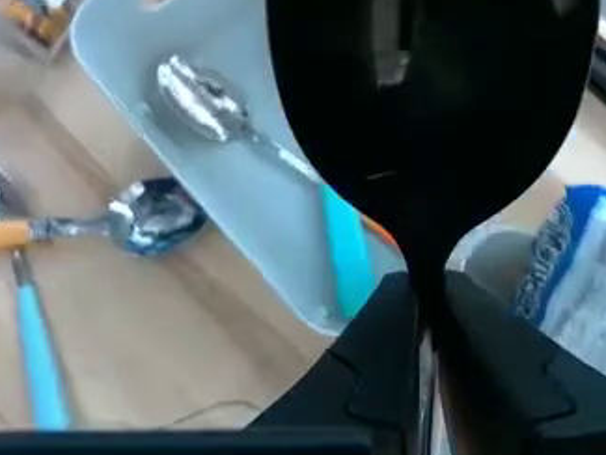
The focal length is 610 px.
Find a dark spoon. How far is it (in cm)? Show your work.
Pixel: (427, 40)
Opposite edges: (276, 82), (586, 82)
Span in the image = 586 - 276 = 310 px
Real span ≈ 4.5 cm
Distance from the camera = focal length × real span / span in the image = 610 × 4.5 / 310 = 8.9 cm
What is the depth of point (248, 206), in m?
0.327
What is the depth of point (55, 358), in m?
0.302
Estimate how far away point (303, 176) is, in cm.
33.2
